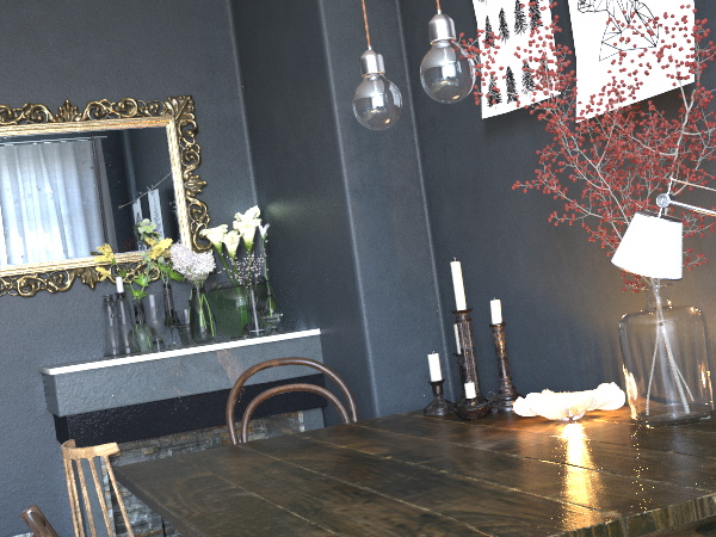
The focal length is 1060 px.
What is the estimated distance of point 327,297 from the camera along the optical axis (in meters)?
3.96

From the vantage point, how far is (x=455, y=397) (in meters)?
3.72

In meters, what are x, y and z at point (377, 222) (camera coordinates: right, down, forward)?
(0.07, -0.16, 3.68)

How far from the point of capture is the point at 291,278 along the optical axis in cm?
435

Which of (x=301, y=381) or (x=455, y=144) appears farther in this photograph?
(x=301, y=381)

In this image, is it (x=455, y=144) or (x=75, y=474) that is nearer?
(x=455, y=144)

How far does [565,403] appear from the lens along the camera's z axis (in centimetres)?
236

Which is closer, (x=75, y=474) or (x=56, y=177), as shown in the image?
(x=75, y=474)

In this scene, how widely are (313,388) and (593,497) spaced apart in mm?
1691

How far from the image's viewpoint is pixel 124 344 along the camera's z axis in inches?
167

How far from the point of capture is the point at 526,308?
10.4 feet

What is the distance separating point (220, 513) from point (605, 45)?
1.40 meters

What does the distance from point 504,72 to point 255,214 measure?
6.25ft

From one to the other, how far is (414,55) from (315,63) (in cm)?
36

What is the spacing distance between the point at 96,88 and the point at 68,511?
1735mm

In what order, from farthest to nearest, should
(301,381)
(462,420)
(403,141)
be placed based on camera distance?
1. (301,381)
2. (403,141)
3. (462,420)

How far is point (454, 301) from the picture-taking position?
11.9 feet

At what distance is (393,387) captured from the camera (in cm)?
365

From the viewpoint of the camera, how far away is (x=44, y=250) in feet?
14.2

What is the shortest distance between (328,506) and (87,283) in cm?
278

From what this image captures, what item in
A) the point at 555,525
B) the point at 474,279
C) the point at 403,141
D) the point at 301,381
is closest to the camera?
the point at 555,525

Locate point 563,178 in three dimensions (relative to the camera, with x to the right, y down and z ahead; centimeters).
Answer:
(57, -25, 289)

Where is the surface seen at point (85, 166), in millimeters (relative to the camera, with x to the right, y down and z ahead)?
(-1120, -419, 4415)
